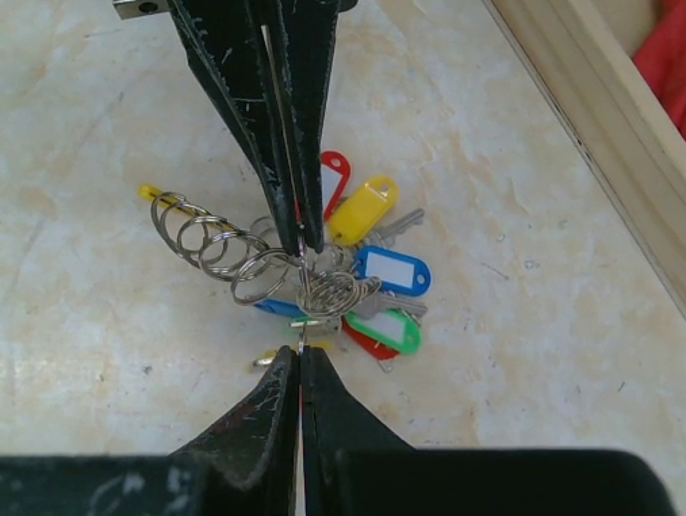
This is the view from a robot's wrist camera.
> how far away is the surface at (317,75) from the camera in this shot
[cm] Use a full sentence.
From the viewpoint of this photo, the surface at (317,75) is 13.6 cm away.
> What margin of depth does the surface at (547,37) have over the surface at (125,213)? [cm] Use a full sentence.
The surface at (547,37) is more remote from the camera than the surface at (125,213) by 7.2 cm.
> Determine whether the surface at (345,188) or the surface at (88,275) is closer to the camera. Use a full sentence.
Comparing how far the surface at (345,188) and the surface at (88,275) are from the camera, the nearer is the surface at (88,275).
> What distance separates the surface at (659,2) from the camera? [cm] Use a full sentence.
Relative to the camera, the surface at (659,2) sits at a depth of 40.9 cm.
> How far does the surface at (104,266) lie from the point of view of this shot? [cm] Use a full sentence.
In this image, the depth of the surface at (104,266) is roughly 26.5 cm.
